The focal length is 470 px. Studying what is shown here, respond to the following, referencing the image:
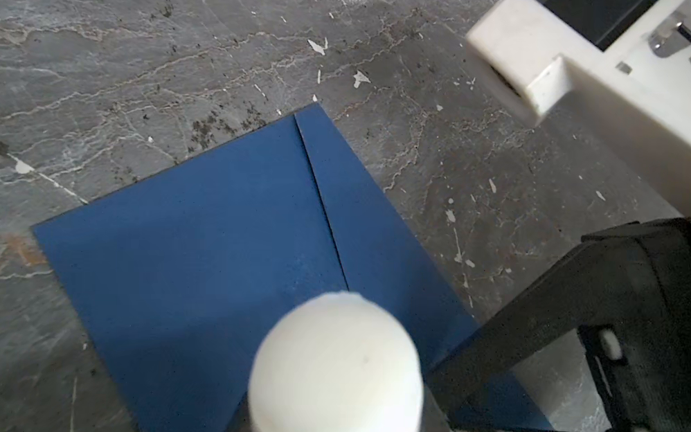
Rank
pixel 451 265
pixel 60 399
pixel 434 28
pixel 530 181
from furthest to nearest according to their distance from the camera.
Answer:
pixel 434 28 → pixel 530 181 → pixel 451 265 → pixel 60 399

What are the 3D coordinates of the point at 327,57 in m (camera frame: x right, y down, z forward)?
(-0.009, -0.070, 0.211)

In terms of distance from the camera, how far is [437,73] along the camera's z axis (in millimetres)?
248

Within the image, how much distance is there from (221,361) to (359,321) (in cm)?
8.0

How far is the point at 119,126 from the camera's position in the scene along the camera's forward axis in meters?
0.150

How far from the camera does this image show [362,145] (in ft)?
0.648

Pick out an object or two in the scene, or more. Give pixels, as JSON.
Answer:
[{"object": "white glue stick", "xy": [336, 394]}]

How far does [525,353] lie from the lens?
0.424ft

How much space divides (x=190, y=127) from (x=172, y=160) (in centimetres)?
1.5

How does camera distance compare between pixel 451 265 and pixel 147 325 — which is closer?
pixel 147 325

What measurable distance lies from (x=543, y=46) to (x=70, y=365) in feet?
0.479

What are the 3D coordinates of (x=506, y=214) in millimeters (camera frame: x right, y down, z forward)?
(76, -2, 223)

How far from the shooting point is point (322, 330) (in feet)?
0.218

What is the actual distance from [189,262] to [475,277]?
0.115 meters

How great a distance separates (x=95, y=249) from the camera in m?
0.131

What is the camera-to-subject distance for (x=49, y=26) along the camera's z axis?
0.499 feet

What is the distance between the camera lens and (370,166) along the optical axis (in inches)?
7.68

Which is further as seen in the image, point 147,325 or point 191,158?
point 191,158
